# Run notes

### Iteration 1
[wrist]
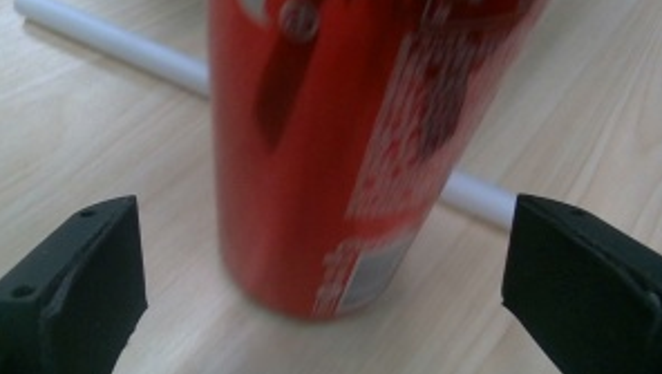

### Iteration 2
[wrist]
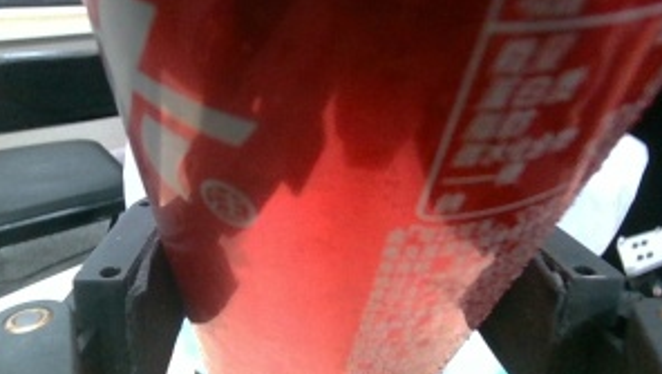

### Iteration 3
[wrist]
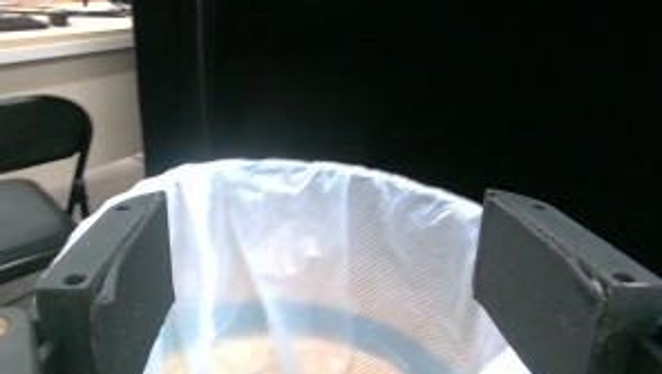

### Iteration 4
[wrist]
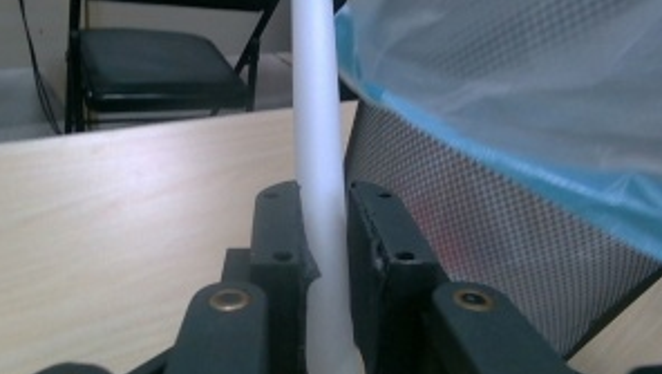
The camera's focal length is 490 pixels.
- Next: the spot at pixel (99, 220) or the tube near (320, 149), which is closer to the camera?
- the tube near (320, 149)
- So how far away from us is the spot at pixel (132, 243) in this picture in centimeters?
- about 34.5 cm
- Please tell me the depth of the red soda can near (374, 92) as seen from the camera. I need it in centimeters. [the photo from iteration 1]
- about 7.4 cm
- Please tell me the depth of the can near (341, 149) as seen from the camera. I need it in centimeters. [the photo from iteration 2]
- about 4.4 cm
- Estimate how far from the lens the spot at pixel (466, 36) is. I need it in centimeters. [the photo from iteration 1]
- about 6.9 cm
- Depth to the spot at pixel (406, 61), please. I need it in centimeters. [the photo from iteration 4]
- about 22.0 cm
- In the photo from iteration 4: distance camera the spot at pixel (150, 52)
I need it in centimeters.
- about 120.2 cm
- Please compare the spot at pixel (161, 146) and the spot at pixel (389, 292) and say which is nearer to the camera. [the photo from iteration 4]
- the spot at pixel (389, 292)
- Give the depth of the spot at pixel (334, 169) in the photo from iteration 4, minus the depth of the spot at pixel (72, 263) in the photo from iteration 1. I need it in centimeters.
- 4.7 cm
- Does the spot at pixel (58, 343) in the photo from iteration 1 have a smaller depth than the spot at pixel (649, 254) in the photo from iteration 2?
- yes
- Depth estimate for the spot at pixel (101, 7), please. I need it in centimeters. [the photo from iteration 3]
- about 193.7 cm
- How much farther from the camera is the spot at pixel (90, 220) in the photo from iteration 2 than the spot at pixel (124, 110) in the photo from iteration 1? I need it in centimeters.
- 91.7 cm
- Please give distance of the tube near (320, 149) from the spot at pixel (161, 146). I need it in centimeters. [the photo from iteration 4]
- about 38.1 cm
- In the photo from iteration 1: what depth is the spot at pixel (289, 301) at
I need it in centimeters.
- about 12.9 cm
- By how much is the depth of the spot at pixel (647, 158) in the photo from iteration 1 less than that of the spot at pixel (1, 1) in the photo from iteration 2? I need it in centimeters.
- 119.1 cm
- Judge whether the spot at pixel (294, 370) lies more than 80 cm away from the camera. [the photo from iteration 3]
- no
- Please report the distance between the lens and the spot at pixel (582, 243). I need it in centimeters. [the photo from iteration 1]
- about 8.2 cm
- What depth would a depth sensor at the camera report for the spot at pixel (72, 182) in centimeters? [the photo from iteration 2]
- about 112.2 cm
